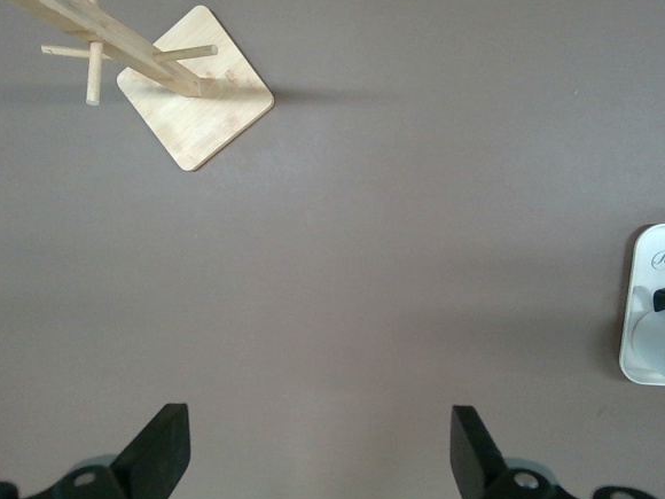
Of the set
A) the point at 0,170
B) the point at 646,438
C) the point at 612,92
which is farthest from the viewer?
the point at 0,170

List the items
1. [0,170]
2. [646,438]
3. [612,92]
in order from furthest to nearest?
[0,170]
[646,438]
[612,92]

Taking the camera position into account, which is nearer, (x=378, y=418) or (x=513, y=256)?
(x=513, y=256)

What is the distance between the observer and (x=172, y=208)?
0.637 meters

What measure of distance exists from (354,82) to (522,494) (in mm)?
570

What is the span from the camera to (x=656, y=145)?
56.5 centimetres

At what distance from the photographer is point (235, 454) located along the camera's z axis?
2.193 feet

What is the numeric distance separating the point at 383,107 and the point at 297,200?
170 millimetres

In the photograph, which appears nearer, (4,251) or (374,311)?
(374,311)

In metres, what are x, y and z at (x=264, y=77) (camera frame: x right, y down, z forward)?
(-0.091, -0.231, 0.605)

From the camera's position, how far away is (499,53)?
0.573 meters

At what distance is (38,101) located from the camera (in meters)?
0.640

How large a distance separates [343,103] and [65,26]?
1.069 feet

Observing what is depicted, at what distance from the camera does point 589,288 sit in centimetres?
59.2

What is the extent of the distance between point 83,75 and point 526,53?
1.968ft

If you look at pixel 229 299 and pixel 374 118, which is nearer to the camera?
pixel 374 118

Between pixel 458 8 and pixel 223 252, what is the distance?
452 mm

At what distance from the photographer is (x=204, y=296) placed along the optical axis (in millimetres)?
646

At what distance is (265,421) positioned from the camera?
65.8 centimetres

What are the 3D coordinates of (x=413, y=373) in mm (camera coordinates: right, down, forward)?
(116, 178, 628)

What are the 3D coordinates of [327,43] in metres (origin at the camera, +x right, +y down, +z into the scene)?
(-0.006, -0.272, 0.593)

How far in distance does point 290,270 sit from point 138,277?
0.225 meters

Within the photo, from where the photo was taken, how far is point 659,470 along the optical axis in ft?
1.996
